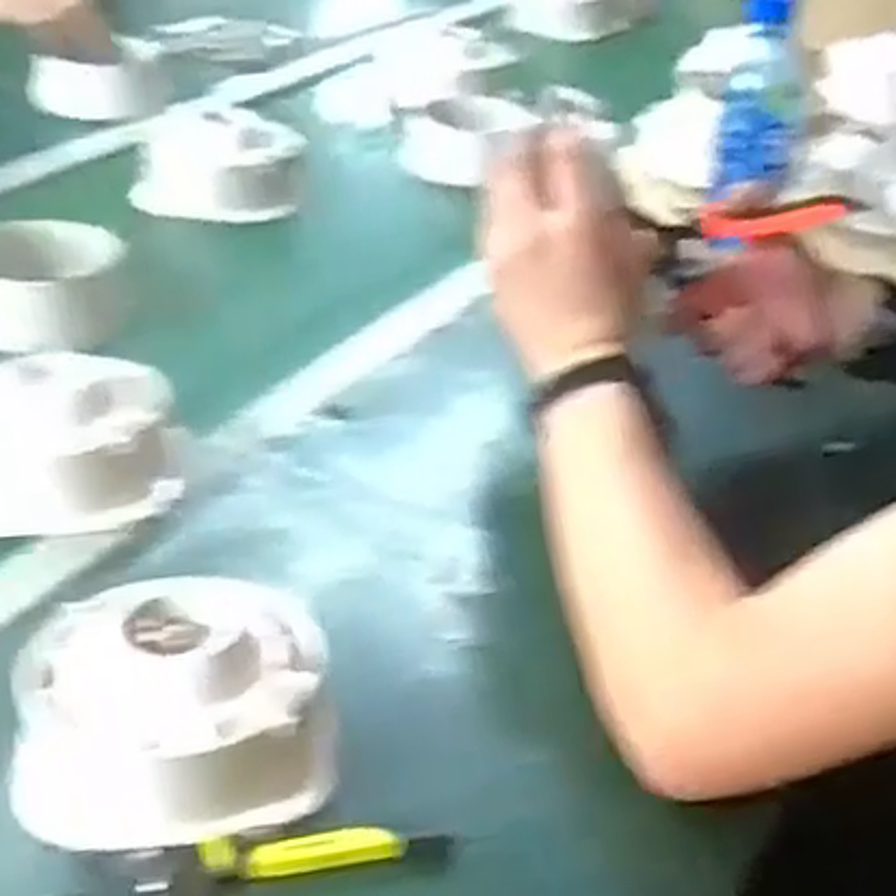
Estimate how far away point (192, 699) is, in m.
0.592
